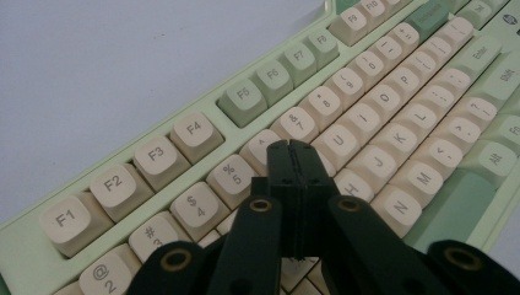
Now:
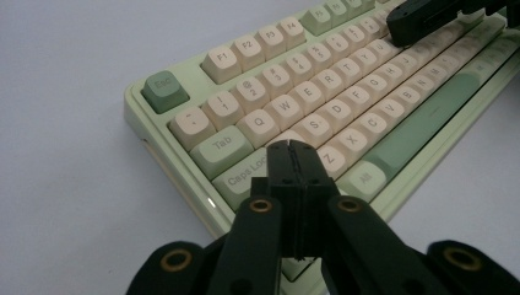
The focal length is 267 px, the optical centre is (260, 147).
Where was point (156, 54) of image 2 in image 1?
[30, 157]
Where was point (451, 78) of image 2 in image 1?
[450, 179]
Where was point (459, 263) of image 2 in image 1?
on the gripper
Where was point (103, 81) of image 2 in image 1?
out of view
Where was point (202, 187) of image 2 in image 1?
out of view
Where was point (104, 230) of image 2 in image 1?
out of view
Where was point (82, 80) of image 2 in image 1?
out of view
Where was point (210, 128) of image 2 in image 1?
out of view
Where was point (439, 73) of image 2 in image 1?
[430, 180]
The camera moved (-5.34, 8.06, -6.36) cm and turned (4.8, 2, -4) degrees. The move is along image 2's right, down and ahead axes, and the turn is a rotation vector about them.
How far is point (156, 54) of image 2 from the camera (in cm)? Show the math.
In image 1: (30, 157)
Lens distortion: small
Without the rotation = (30, 157) rotated by (-4.8, -2, 4) degrees = (11, 163)
Disparity in x = 11 - 156 = -145 px
Pixels from centre = 11 - 260 = -249 px
Depth = (focal length · move right - pixels from centre · move ahead) / disparity = (267 · (-5.34) - (-249) · (-6.36)) / (-145) = (-1425.78 - 1583.64) / (-145) = -3009.42 / (-145) = 20.8 cm
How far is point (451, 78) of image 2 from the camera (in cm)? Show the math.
In image 1: (450, 179)
Lens distortion: small
Without the rotation = (450, 179) rotated by (-4.8, -2, 4) degrees = (436, 214)
Disparity in y = 214 - 78 = 136 px
Pixels from centre = 214 - 147 = 67 px
Depth = (focal length · move down - pixels from centre · move ahead) / disparity = (267 · 8.06 - 67 · (-6.36)) / 136 = (2152.02 - (-426.12)) / 136 = 2578.14 / 136 = 19.0 cm
